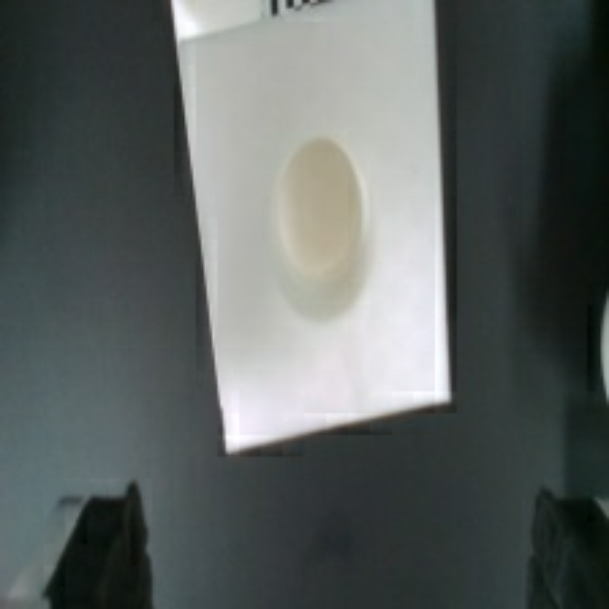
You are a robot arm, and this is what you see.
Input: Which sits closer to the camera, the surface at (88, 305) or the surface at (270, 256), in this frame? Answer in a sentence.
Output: It looks like the surface at (270, 256) is nearer.
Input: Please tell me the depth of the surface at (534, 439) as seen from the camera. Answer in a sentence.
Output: The surface at (534, 439) sits about 17.8 cm away.
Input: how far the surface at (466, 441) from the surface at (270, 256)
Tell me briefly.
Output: Close to 11.3 cm.
